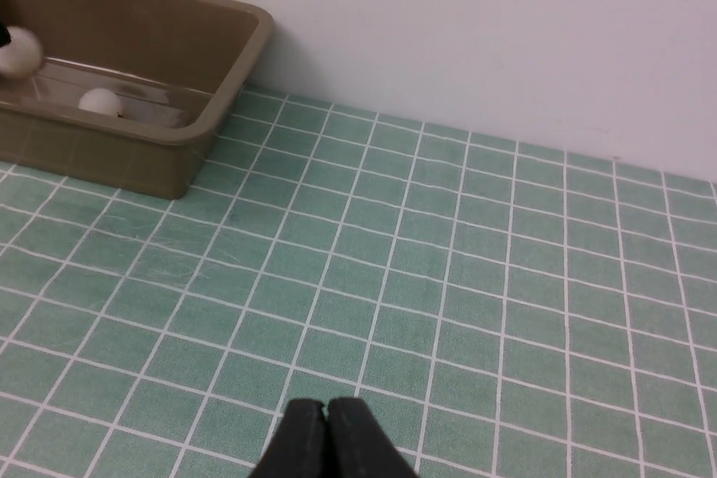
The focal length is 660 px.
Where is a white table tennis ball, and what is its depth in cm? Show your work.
Position in the image: (15, 59)
Endpoints: (2, 76), (34, 33)
Apparent span = √((34 − 2)² + (76 − 33)²) = 54 px
Actual span ≈ 4.3 cm
Depth = focal length × actual span / apparent span = 660 × 4.3 / 54 = 52.6 cm
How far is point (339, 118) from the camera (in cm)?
69.5
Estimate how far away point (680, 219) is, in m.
0.631
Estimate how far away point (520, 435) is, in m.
0.452
